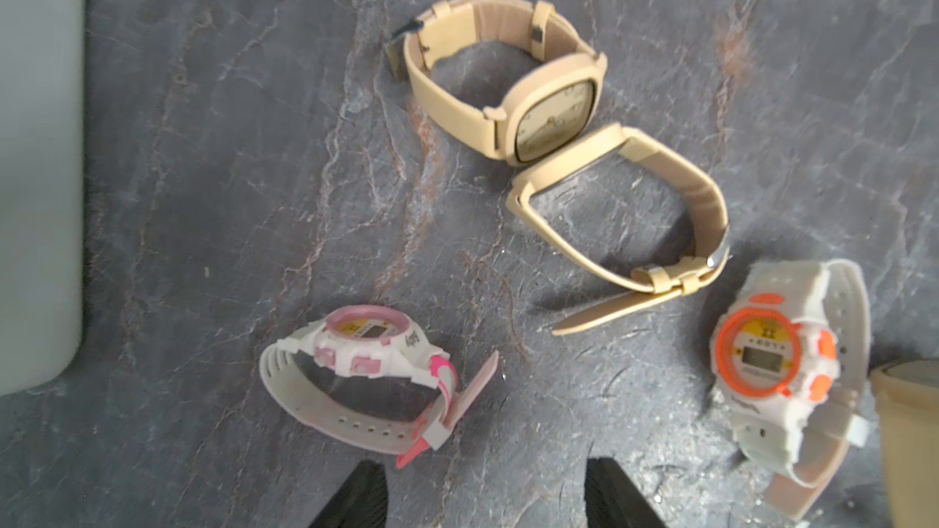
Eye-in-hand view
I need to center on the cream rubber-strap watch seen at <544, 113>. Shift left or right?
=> right
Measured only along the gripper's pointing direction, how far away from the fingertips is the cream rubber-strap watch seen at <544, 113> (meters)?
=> 0.056 m
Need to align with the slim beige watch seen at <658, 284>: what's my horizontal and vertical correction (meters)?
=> right by 0.055 m, then up by 0.031 m
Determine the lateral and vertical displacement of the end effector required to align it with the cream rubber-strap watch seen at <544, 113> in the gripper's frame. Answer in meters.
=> right by 0.019 m, then up by 0.075 m
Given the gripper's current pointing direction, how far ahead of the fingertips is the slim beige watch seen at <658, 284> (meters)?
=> 0.041 m
